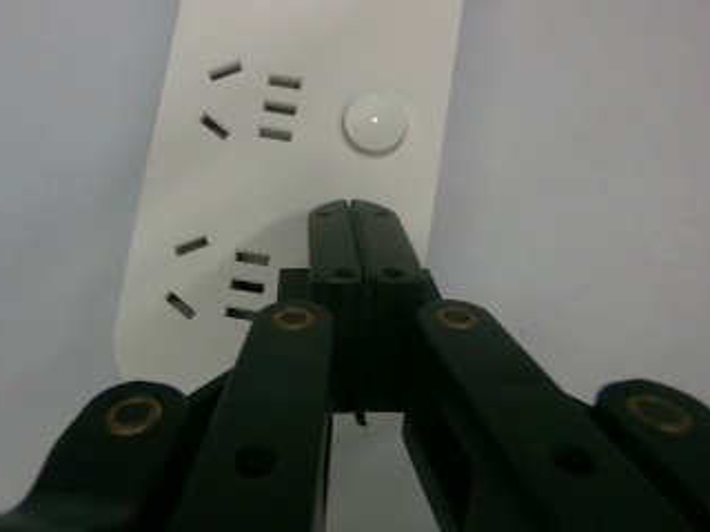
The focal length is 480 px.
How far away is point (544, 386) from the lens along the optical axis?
64mm

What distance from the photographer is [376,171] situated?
11.8cm

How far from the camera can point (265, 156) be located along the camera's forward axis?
116 mm

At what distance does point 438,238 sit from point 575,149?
0.051 m

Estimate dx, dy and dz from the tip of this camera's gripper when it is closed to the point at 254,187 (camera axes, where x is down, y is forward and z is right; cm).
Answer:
(-2.1, 0.3, -2.5)

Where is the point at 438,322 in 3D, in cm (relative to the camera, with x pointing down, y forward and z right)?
(0.9, 7.7, 1.3)

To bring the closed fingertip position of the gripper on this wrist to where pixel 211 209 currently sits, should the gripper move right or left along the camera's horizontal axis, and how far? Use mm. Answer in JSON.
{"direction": "left", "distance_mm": 35}

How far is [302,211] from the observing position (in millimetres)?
115

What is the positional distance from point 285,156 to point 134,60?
0.069 meters

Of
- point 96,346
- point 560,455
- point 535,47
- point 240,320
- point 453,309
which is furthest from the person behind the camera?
point 535,47

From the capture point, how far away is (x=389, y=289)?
0.082m

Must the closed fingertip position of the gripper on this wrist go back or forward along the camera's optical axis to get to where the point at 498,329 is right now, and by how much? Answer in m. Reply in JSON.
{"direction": "back", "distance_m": 0.036}

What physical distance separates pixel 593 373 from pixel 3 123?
193 mm

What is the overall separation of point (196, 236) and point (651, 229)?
0.132 m

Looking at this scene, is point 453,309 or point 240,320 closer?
point 453,309

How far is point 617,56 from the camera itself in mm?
156

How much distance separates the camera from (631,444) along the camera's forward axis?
59 millimetres

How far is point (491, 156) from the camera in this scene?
0.150m

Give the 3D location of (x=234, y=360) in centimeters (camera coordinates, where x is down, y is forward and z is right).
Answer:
(2.1, 10.5, -2.7)

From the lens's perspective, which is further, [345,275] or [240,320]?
[240,320]

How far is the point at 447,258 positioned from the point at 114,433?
0.359 feet

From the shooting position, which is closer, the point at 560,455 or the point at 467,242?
the point at 560,455

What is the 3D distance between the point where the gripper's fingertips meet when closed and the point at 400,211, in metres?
0.019

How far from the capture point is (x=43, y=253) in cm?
13.6

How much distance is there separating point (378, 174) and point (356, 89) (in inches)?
0.85

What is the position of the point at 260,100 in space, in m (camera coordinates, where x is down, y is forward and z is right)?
(-0.041, 0.117, -0.023)

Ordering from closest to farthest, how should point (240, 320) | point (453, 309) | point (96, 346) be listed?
point (453, 309) < point (240, 320) < point (96, 346)
